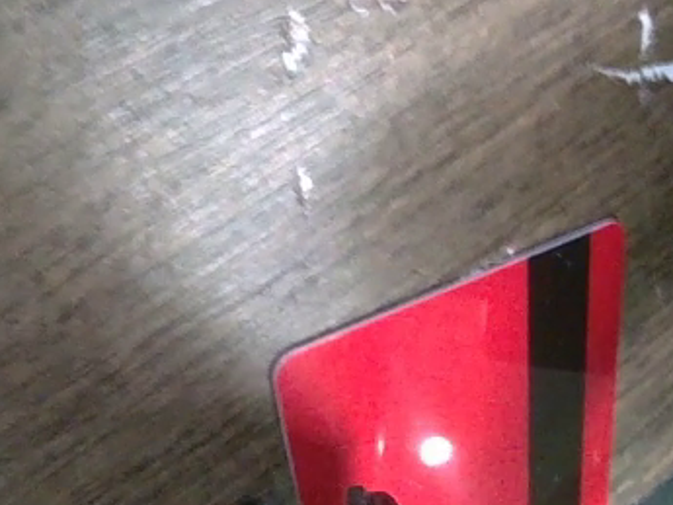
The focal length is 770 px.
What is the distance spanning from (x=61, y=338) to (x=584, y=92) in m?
0.067

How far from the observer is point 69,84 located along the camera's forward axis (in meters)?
0.065

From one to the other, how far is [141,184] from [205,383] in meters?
0.024

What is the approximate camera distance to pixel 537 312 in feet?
0.347

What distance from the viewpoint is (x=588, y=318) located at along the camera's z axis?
0.367 feet

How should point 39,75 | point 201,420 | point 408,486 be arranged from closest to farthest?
point 39,75 → point 201,420 → point 408,486

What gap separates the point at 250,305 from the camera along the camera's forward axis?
83mm

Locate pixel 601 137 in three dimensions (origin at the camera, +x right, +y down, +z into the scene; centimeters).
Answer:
(3.4, -1.5, 10.0)

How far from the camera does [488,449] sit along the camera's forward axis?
0.111m

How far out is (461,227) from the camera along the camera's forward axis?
9.3 cm

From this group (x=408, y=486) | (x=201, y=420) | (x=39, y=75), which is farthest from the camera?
(x=408, y=486)

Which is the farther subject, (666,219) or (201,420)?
(666,219)

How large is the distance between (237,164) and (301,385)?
0.029 meters

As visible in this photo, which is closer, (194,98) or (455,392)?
(194,98)

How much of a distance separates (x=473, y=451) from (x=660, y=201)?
0.045 metres

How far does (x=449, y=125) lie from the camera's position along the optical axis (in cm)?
8.7

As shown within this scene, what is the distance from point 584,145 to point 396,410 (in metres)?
0.042

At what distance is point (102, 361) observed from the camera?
0.076 m

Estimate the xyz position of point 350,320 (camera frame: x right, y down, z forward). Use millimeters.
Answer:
(2, 8, 90)

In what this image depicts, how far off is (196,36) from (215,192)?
0.015 m

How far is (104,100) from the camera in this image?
0.221ft

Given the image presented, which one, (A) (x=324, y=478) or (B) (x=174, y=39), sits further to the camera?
(A) (x=324, y=478)

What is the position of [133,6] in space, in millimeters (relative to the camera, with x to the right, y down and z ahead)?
(-18, -21, 66)
